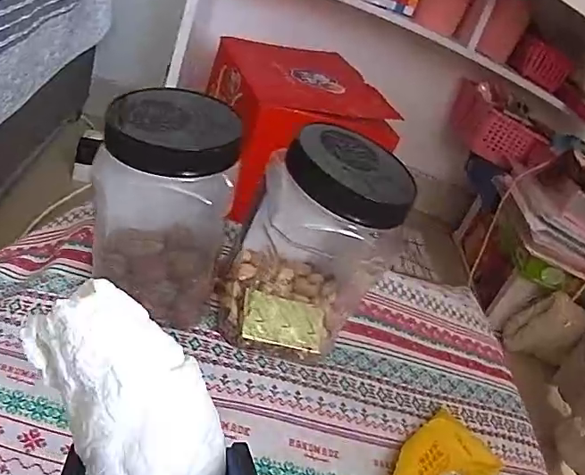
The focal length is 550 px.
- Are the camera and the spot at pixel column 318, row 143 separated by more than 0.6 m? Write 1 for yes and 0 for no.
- 0
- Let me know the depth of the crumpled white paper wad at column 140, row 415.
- The camera is 0.098 m from the crumpled white paper wad at column 140, row 415.
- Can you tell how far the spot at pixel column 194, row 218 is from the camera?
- Somewhere near 0.353 m.
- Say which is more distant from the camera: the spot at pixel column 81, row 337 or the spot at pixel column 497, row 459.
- It would be the spot at pixel column 497, row 459.
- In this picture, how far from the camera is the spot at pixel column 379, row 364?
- Somewhere near 0.476 m.
